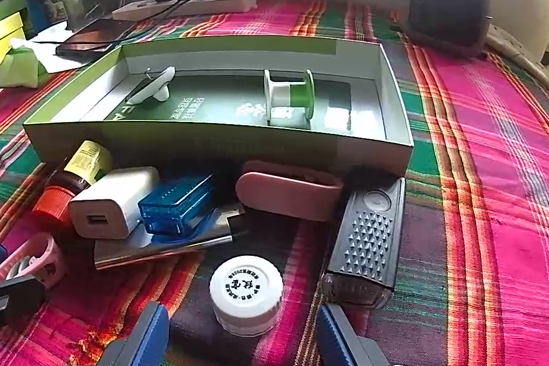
**Question:** If image x increased to the left instead, would the x of the white jar minus the x of the black remote be positive or negative?
**Answer:** positive

**Question:** In this frame rotated by 180 degrees, is the white jar to the left or right of the black remote?
**Answer:** right

